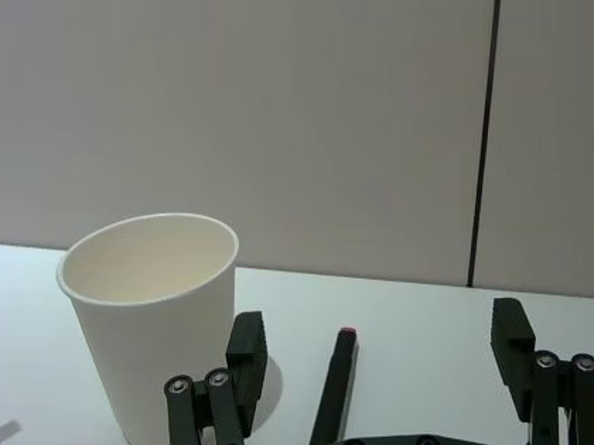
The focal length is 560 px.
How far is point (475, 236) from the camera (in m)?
0.444
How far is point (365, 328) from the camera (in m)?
0.414
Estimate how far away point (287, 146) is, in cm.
43.6
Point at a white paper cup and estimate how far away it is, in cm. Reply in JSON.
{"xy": [147, 283], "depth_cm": 33.5}
